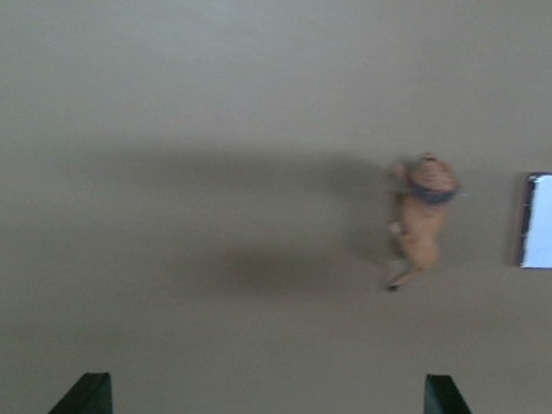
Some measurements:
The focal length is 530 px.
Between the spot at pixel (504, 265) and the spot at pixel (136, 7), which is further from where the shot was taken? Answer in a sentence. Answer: From the camera's viewpoint, the farther of the spot at pixel (136, 7) and the spot at pixel (504, 265) is the spot at pixel (504, 265).
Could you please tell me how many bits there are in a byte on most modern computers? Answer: Eight bits
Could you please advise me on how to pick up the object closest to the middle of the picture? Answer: Close the gripper gently across its narrow body, as its shape is uneven.
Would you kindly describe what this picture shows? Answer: A blurry view of a plain grey surface with a small tan figure that has a dark band, a pale blue rectangular object with a dark edge cut off at the right, and two dark gripper tips at the bottom.
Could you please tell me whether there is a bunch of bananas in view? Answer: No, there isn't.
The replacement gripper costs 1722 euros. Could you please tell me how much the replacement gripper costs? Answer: 1722 euros
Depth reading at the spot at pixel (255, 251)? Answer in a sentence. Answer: The image puts the spot at pixel (255, 251) at a depth of 44.8 cm.
